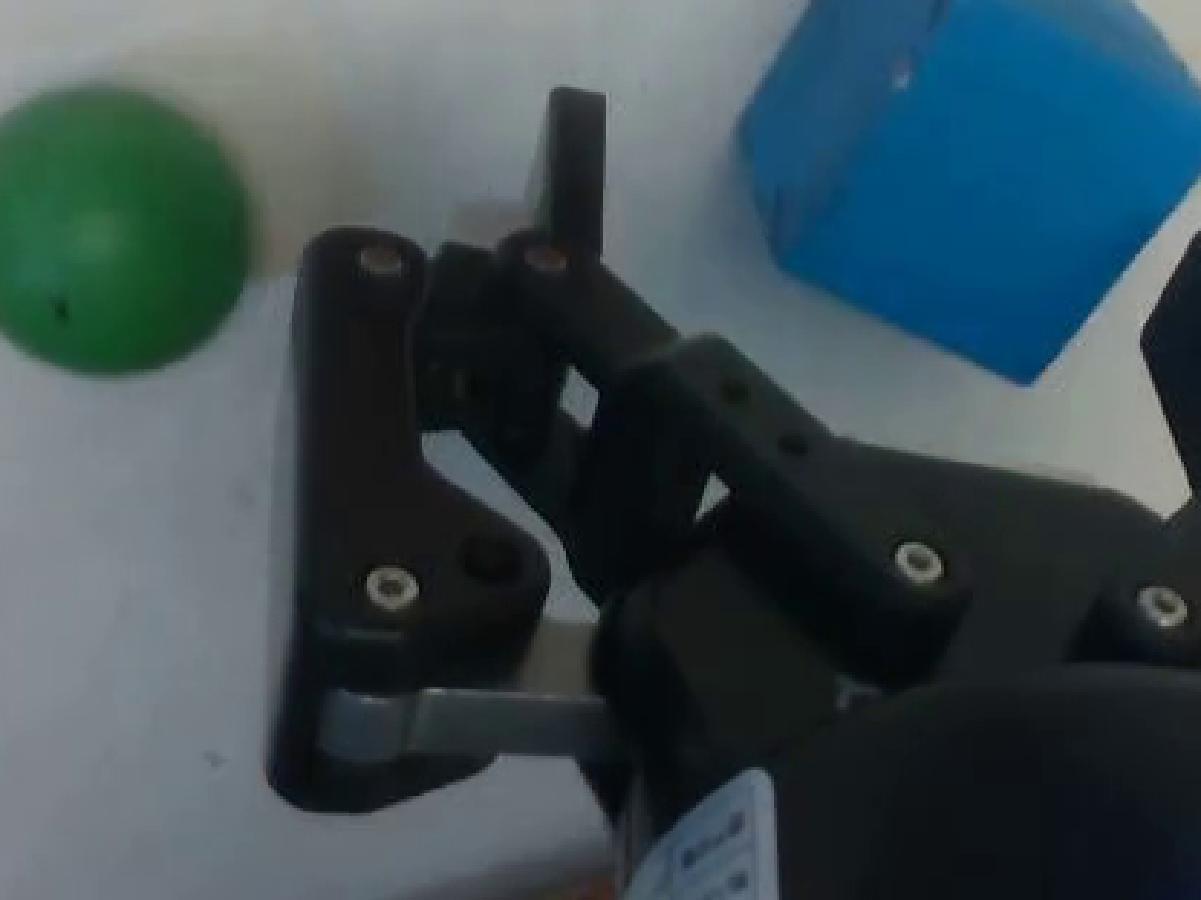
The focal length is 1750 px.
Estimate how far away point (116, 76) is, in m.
0.280
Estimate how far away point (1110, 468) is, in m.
0.349
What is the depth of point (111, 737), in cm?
36.3
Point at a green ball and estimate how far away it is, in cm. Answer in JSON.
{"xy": [105, 229], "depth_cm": 25.2}
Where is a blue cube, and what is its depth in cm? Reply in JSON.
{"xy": [983, 157], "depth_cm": 24.0}
